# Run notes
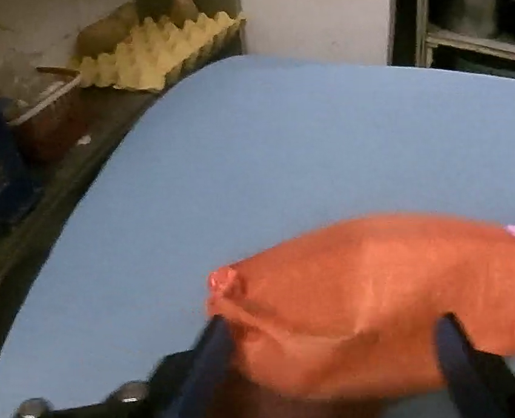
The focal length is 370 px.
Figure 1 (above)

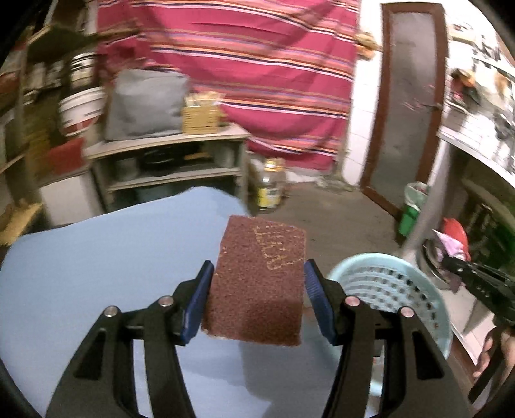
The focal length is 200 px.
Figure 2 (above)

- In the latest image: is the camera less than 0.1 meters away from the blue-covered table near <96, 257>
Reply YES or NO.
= NO
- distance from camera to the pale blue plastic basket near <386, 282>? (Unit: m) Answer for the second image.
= 0.31
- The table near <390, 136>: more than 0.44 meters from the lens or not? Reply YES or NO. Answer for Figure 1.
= NO
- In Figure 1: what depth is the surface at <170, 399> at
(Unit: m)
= 0.08
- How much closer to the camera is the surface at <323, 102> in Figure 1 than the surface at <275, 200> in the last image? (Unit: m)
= 1.03
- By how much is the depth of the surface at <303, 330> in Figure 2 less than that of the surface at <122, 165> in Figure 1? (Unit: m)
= 0.04
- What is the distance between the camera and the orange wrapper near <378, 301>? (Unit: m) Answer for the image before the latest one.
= 0.11
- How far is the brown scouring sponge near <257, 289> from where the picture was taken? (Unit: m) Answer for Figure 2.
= 0.10
